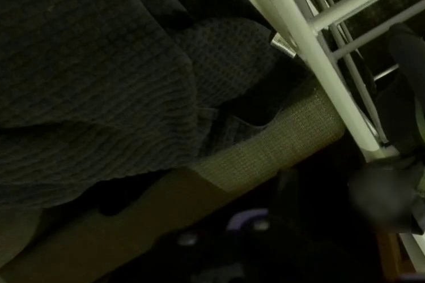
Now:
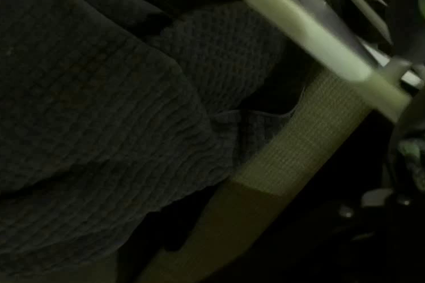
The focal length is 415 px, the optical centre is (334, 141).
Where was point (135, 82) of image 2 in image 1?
[151, 68]
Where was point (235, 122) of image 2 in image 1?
[211, 119]
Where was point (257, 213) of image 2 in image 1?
[201, 201]
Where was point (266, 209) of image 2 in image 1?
[211, 200]
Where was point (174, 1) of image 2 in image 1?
[195, 3]
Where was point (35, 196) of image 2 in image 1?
[25, 138]
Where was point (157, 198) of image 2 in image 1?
[127, 168]
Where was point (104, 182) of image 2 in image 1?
[89, 142]
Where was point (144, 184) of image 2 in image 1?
[121, 152]
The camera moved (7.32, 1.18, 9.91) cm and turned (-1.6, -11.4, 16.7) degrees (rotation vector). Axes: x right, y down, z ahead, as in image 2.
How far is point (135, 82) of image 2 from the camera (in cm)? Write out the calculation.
Match in image 1: (151, 68)
Lens distortion: small
Corrected for the turn = (151, 68) rotated by (1.6, 11.4, -16.7) degrees = (228, 102)
Shift in x = 228 - 135 = 93 px
Pixels from centre = 228 - 334 = -106 px
Depth = (focal length * move right - pixels from centre * move ahead) / shift = (415 * 7.32 - (-106) * 9.91) / 93 = (3037.8 - (-1050.46)) / 93 = 4088.26 / 93 = 44.0 cm
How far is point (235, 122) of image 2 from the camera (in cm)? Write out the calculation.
Match in image 1: (211, 119)
Lens distortion: small
Corrected for the turn = (211, 119) rotated by (1.6, 11.4, -16.7) degrees = (293, 132)
Shift in x = 293 - 235 = 58 px
Pixels from centre = 293 - 334 = -41 px
Depth = (focal length * move right - pixels from centre * move ahead) / shift = (415 * 7.32 - (-41) * 9.91) / 58 = (3037.8 - (-406.31)) / 58 = 3444.11 / 58 = 59.4 cm
